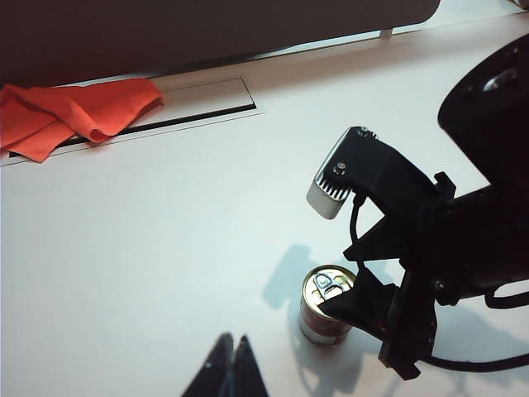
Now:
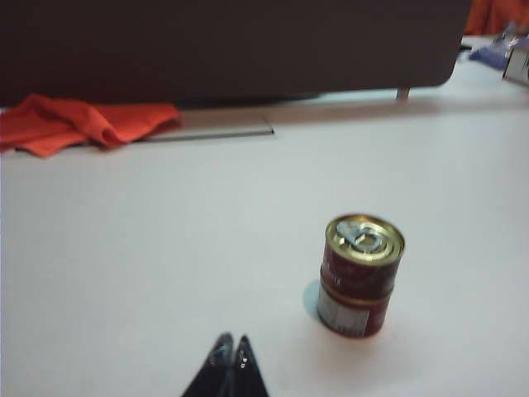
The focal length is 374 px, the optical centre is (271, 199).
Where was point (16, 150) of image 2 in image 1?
[11, 154]
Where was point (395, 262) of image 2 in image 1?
hidden
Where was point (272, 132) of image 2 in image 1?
[254, 106]
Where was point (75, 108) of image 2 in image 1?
[56, 101]
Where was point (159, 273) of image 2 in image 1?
[171, 295]
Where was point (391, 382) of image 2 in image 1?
[350, 382]
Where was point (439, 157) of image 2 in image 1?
[413, 129]
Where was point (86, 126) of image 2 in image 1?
[71, 121]
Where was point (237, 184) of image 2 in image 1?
[226, 183]
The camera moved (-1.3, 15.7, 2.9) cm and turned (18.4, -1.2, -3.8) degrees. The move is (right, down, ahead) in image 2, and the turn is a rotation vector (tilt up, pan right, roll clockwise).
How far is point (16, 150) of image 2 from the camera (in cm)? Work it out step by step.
In image 1: (11, 154)
Lens distortion: small
With the camera's turn undone = (11, 154) rotated by (-18.4, 1.2, 3.8) degrees = (20, 258)
Parallax in y = 258 − 150 = 108 px
Pixels from centre = 258 − 199 = 59 px
Depth = (focal length × move down − pixels from centre × move ahead) ÷ parallax = (374 × 15.7 − 59 × 2.9) ÷ 108 = (5871.8 − 171.1) ÷ 108 = 5700.7 ÷ 108 = 52.8 cm
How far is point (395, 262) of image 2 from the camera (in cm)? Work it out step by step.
In image 1: hidden, so can't triangulate
Depth by eye ≈ 24.5 cm
